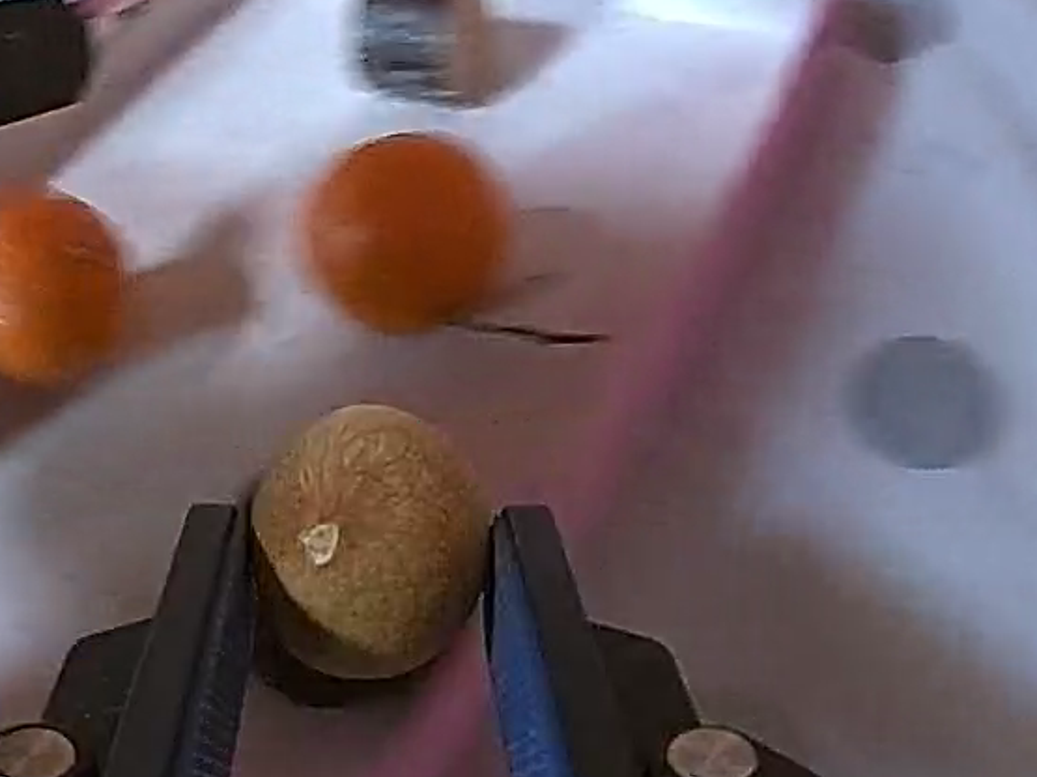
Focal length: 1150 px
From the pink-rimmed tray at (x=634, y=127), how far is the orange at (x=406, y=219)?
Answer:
Approximately 8.0 cm.
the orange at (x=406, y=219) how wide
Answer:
Approximately 3.8 cm.
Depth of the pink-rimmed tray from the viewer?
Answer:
Approximately 26.4 cm.
